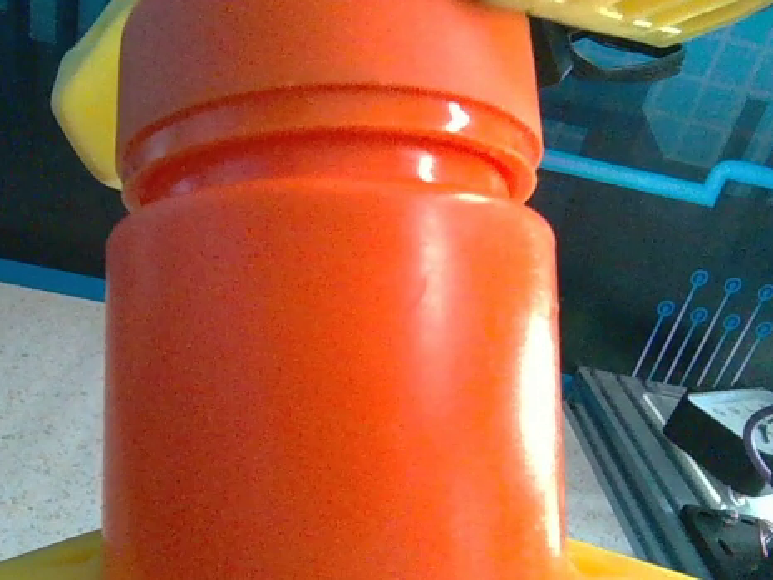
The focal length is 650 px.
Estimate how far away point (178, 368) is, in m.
0.056
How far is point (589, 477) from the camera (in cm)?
52.5
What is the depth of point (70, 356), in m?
0.531
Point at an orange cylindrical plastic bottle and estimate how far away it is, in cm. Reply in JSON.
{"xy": [334, 464], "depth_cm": 5.3}
